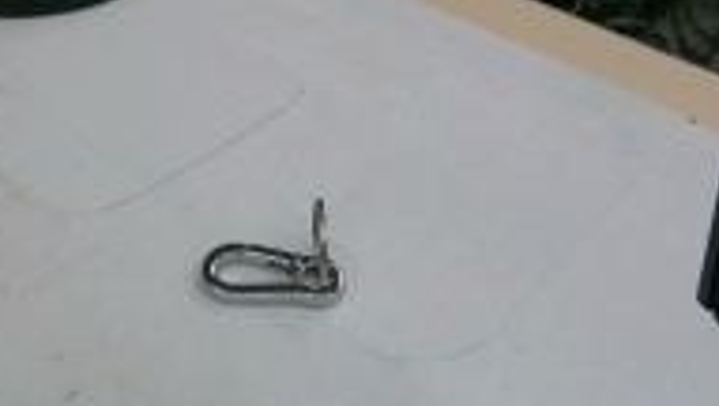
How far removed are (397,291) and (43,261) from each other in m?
0.122

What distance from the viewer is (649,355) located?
0.280m

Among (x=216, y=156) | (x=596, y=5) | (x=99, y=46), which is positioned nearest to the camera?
(x=216, y=156)

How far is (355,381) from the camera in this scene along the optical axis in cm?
25.8

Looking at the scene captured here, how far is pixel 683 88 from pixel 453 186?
0.567ft

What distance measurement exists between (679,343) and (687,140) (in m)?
0.117

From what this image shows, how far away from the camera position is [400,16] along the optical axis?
0.429m

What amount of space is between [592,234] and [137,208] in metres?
0.168

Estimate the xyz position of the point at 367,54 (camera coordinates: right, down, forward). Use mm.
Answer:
(3, -72, 398)

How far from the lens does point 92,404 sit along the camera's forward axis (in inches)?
9.37

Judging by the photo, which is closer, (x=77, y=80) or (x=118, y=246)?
(x=118, y=246)

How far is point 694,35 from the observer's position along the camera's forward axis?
5.737ft

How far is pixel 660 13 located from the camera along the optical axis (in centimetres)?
176.5

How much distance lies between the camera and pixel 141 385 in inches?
9.63

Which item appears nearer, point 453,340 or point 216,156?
point 453,340

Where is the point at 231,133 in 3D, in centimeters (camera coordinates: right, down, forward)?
(-5.4, -2.9, 33.9)

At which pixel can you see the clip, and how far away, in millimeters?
(272, 272), 285 millimeters

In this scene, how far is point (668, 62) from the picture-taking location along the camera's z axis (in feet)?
1.506
